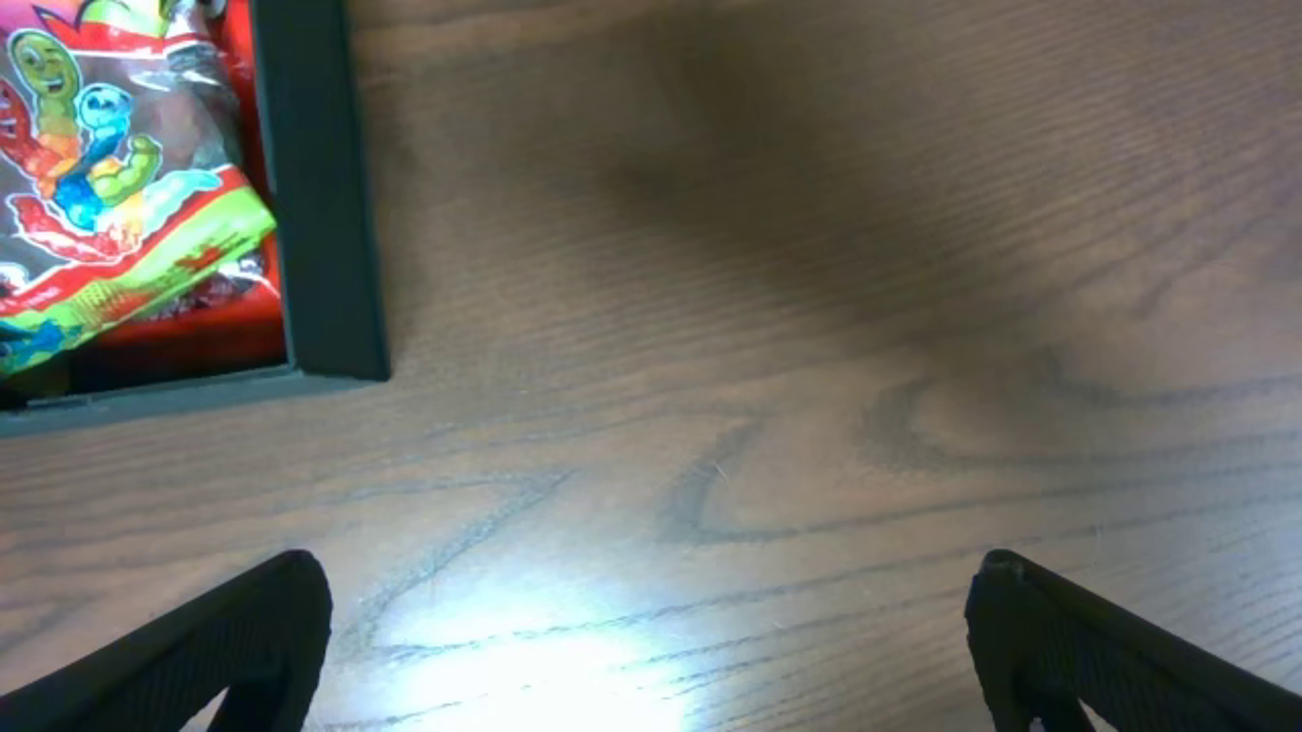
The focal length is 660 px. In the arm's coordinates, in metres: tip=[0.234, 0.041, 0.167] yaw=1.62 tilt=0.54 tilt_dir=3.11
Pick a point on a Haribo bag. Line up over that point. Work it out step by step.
Haribo bag: pixel (133, 210)
Going straight down, the gripper lands at: (624, 493)
Offset right in the image ≈ -0.141 m
Offset up in the image ≈ 0.086 m
Image right, in the arm's axes = (cos(yaw), sin(yaw)) = (cos(1.62), sin(1.62)) = (-0.049, 0.999)
Image up, in the arm's axes = (-sin(yaw), cos(yaw)) = (-0.999, -0.049)
Move = offset right × image right + offset up × image up = -0.141 × (-0.049, 0.999) + 0.086 × (-0.999, -0.049) = (-0.079, -0.145) m
Goal = tip + move = (0.234, 0.041) + (-0.079, -0.145) = (0.155, -0.104) m
Length of the move = √((-0.079)² + (-0.145)²) = 0.165 m
Already lined up (within 0.02 m)? 0.165 ≥ 0.02, so no
